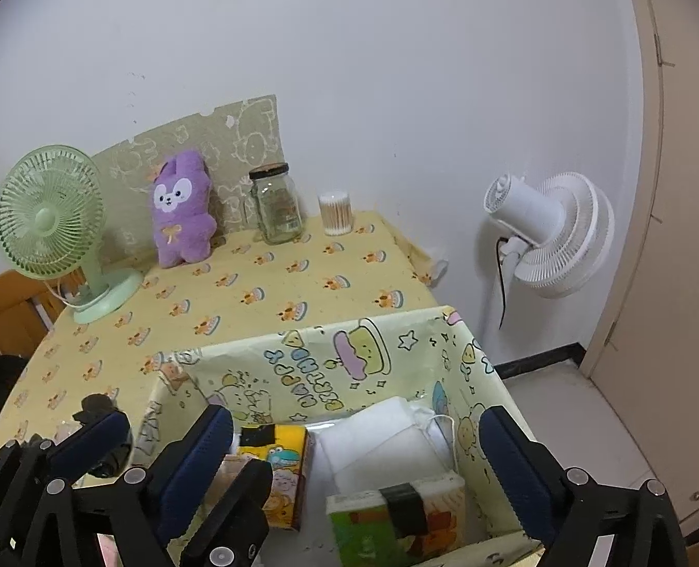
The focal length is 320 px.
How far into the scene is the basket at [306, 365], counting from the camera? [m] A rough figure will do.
0.20 m.
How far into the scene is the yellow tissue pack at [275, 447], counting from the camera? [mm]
188 mm.
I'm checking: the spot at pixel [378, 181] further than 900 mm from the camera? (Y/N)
N.
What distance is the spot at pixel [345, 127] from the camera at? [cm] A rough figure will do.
59 cm.
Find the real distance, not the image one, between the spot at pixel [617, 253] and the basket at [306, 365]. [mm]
1143 mm.
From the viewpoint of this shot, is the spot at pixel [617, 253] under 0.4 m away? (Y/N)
N.
